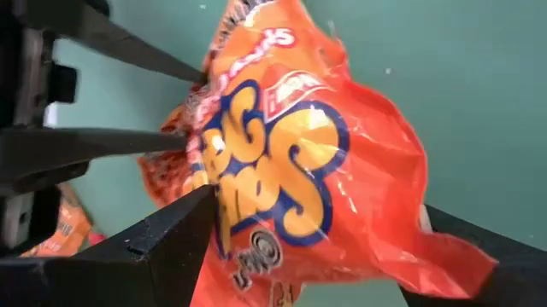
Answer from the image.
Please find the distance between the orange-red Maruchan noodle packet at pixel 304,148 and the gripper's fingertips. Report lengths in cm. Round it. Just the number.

4

